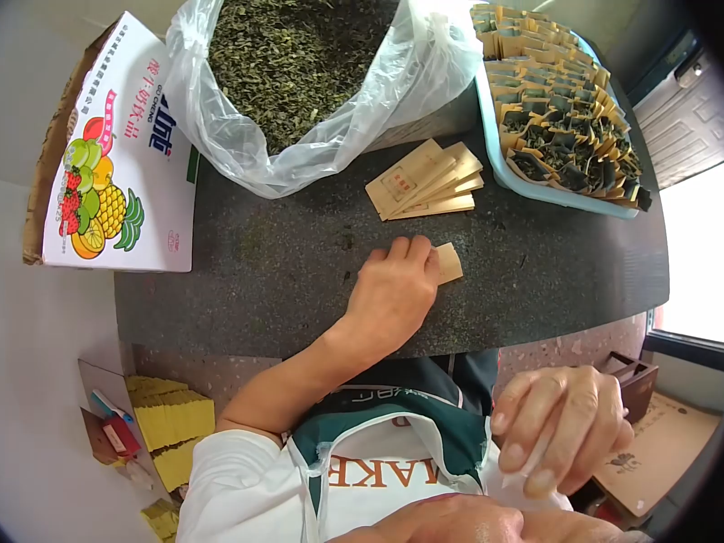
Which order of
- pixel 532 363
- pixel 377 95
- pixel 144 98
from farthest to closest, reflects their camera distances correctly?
pixel 532 363, pixel 144 98, pixel 377 95

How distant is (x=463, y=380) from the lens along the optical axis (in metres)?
0.41

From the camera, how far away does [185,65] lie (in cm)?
19.0

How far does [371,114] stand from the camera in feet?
0.69

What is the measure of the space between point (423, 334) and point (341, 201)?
197 mm

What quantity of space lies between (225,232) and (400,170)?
10.24 inches

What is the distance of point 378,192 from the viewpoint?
0.34 meters

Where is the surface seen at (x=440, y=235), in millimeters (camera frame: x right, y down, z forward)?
(98, -44, 333)

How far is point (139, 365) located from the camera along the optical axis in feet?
4.10

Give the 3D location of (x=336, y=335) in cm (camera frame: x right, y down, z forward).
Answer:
(-2.3, 5.9, 25.2)

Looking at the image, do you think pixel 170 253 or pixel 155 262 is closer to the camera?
pixel 155 262

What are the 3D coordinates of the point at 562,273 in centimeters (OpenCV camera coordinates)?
(28.1, 0.6, 31.2)

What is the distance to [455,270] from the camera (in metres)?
0.32

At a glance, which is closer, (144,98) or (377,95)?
(377,95)

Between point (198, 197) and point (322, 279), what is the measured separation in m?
0.25

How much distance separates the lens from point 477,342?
12.81 inches

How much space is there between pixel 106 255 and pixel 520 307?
50.6cm

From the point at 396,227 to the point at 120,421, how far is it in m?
1.39

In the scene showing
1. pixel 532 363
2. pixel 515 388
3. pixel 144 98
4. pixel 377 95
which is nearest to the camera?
pixel 515 388

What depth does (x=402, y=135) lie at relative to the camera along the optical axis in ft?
0.92

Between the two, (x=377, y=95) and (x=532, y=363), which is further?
(x=532, y=363)

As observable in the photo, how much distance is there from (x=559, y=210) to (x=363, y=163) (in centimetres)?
28.3

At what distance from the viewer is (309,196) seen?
35.3 centimetres
